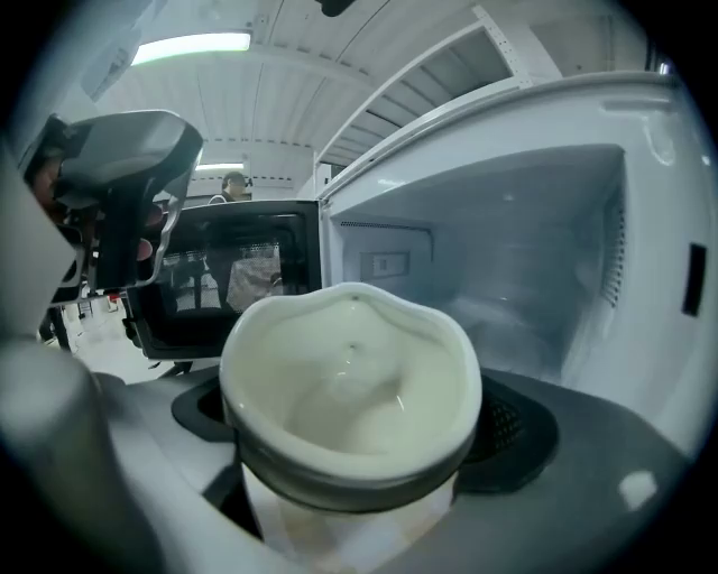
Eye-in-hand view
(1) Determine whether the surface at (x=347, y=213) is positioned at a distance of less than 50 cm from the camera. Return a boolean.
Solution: true
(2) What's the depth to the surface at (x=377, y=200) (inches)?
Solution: 6.0 in
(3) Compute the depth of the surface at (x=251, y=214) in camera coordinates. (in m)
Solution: 0.206 m
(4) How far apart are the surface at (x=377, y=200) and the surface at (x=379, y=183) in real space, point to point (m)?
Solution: 0.021 m
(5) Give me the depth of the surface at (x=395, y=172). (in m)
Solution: 0.114 m
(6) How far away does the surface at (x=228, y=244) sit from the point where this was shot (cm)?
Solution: 20.6 cm
